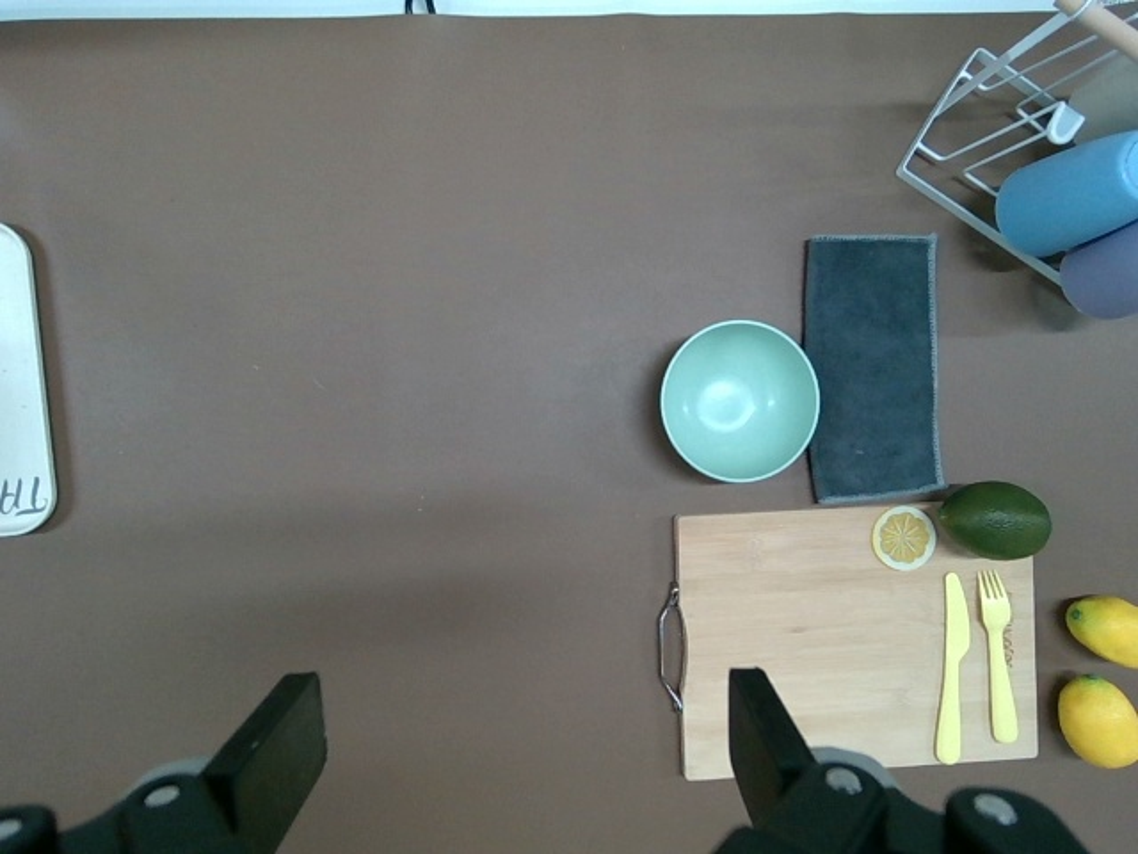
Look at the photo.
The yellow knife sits 24.4 inches from the camera.
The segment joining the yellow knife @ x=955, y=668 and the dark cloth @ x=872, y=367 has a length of 11.1 inches.
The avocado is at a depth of 22.1 inches.
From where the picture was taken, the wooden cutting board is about 24.1 inches away.
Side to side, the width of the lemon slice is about 2.3 inches.
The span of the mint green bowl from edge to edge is 5.2 inches.
